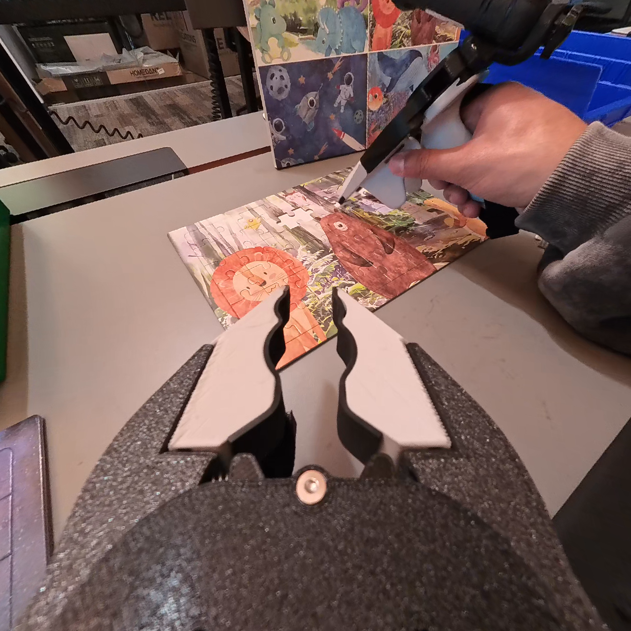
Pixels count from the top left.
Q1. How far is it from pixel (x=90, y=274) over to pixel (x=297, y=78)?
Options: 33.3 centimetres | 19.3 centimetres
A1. 33.3 centimetres

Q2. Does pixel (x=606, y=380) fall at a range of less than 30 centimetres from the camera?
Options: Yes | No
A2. Yes

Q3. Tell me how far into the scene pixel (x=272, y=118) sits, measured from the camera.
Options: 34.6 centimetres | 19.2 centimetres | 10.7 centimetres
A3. 34.6 centimetres

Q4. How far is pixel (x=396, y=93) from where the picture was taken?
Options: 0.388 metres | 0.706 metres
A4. 0.388 metres

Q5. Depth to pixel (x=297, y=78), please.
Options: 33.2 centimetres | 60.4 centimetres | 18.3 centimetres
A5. 33.2 centimetres

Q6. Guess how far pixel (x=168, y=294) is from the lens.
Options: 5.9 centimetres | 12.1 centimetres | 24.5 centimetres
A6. 24.5 centimetres

